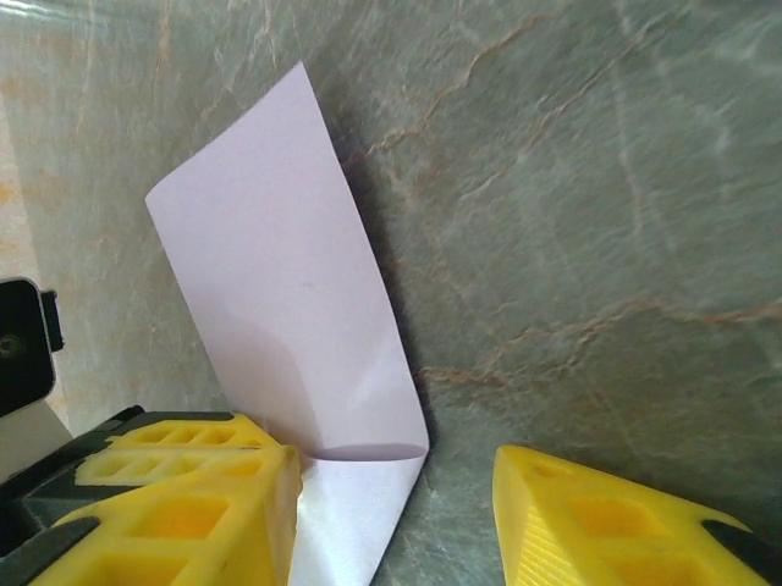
Question: What advance is still needed to bring the fingertips level with the paper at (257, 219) in inches? Answer in a sentence.
Answer: The approach depth from the fingertips to the paper is about 2.6 in.

Question: The gripper should point straight at the paper. How far must it move in each in-plane direction in inches? Answer in a sentence.
Answer: Relative to where the gripper currently aims, the paper lies 1.6 in left and 1.2 in up.

